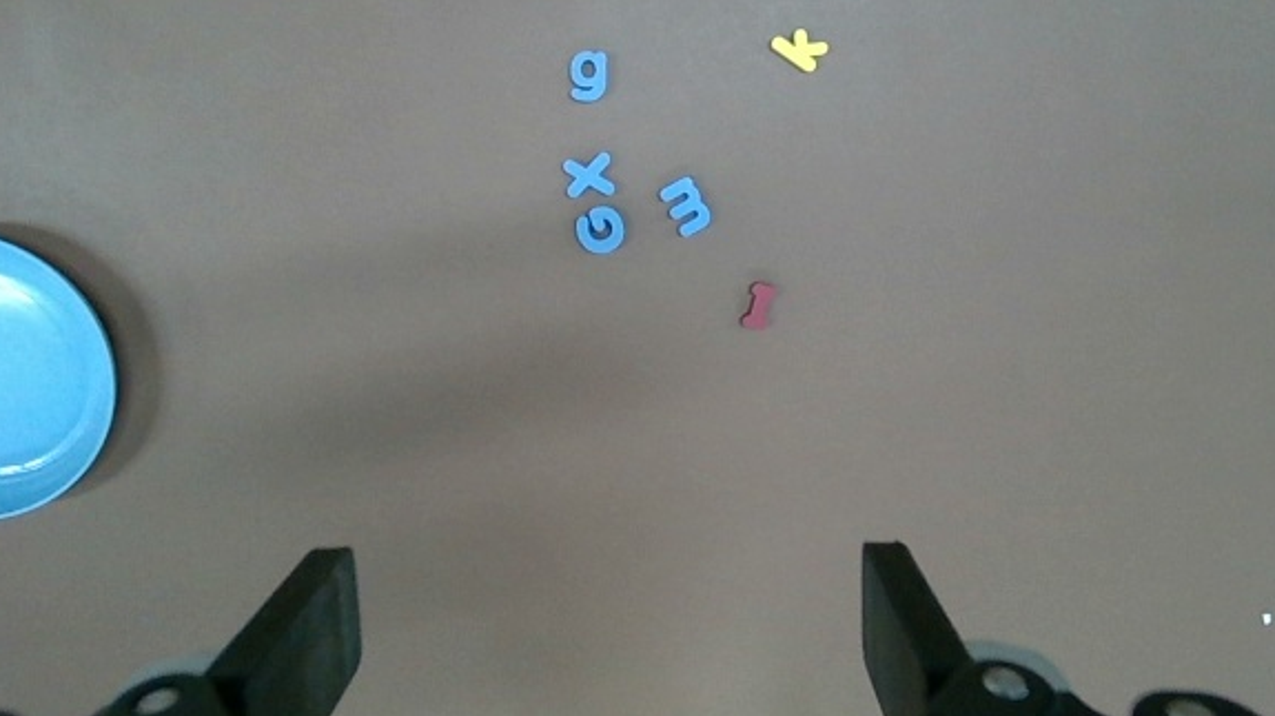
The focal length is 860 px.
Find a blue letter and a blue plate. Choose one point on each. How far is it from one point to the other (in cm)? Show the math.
Blue letter: pixel (590, 85), depth ≈ 56.2 cm
Blue plate: pixel (34, 369), depth ≈ 57.5 cm
Gap across the image ≈ 42.3 cm
Depth gap = 57.5 − 56.2 = 1.3 cm
Straight-line distance = √(gap across the image² + depth gap²) = √(42.3² + 1.3²) = 42.3 cm
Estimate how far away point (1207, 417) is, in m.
0.62
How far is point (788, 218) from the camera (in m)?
0.59
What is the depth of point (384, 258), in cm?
58.0
